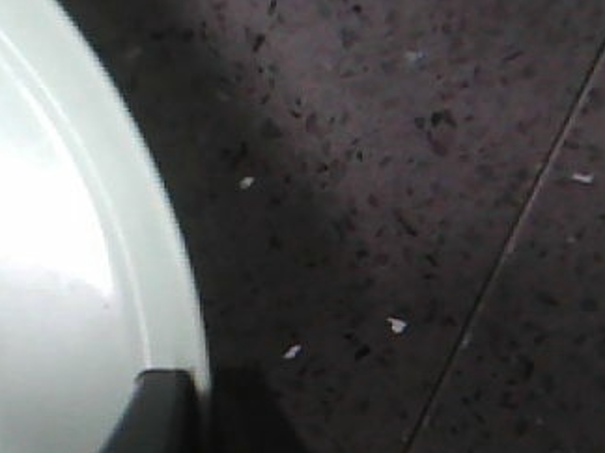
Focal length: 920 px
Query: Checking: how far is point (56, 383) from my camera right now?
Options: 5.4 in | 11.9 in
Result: 5.4 in
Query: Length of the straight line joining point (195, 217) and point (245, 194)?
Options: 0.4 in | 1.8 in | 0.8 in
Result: 0.4 in
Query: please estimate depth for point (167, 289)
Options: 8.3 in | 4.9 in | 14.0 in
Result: 4.9 in
